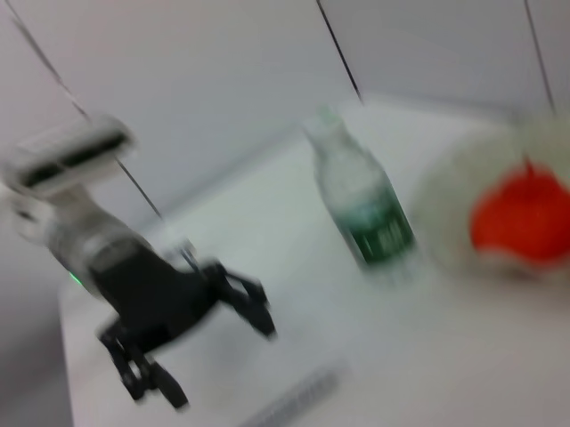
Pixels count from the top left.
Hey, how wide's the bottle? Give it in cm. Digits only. 5.7
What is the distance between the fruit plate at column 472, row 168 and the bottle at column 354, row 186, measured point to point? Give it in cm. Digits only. 14.2
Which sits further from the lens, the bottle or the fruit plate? fruit plate
